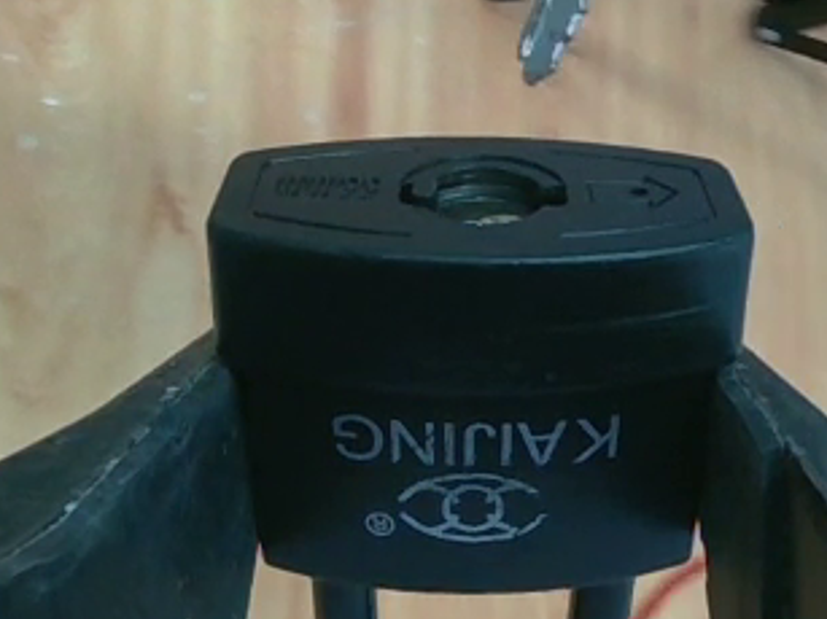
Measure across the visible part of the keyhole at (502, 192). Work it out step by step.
True size: about 1.8 cm
Opposite edges: (400, 192), (564, 192)
Size in pixels = 564 - 400 = 164 px
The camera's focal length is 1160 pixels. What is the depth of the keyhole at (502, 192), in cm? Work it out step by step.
Depth = focal length * true size / size in pixels = 1160 * 1.8 / 164 = 12.7 cm
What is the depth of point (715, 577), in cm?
12.9
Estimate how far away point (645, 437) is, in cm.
12.5
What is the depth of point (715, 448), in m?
0.125
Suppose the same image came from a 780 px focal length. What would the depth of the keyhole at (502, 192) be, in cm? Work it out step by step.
Depth = focal length * true size / size in pixels = 780 * 1.8 / 164 = 8.6 cm
